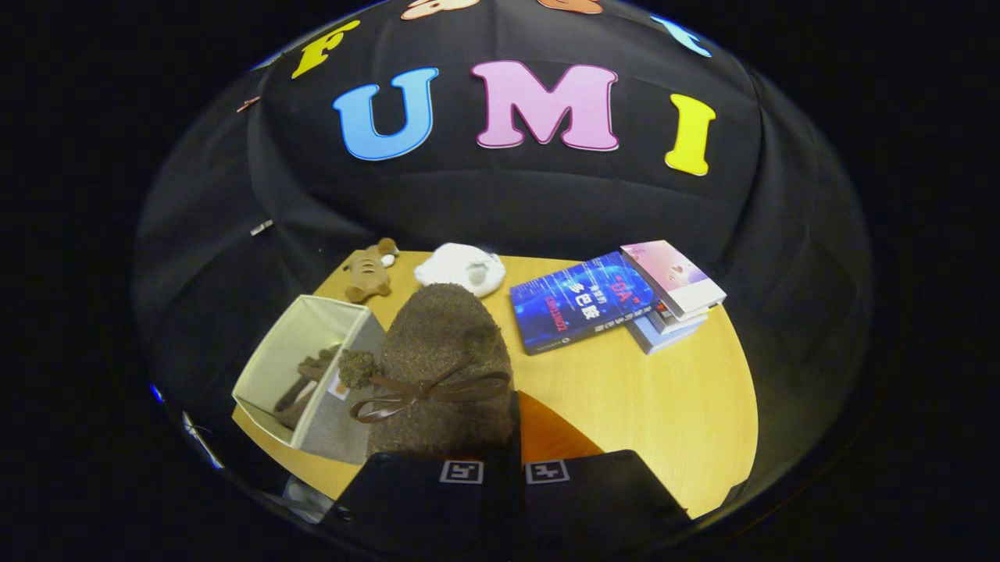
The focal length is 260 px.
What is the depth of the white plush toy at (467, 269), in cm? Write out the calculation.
Real size ≈ 17.3 cm
Edge pixels: (425, 260), (503, 277)
Apparent size = √((503 − 425)² + (277 − 260)²) = 80 px
Depth = focal length × real size ÷ apparent size = 260 × 17.3 ÷ 80 = 56.2 cm
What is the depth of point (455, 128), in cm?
51.8
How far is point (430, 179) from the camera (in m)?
0.644
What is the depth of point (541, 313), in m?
0.480
